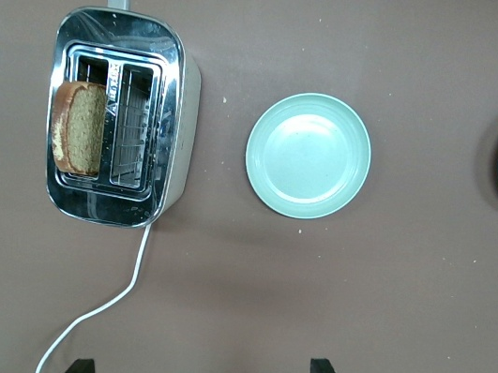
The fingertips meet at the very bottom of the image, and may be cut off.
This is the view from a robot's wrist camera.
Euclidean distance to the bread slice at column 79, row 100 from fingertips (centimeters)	34.2
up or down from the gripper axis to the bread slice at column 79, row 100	up
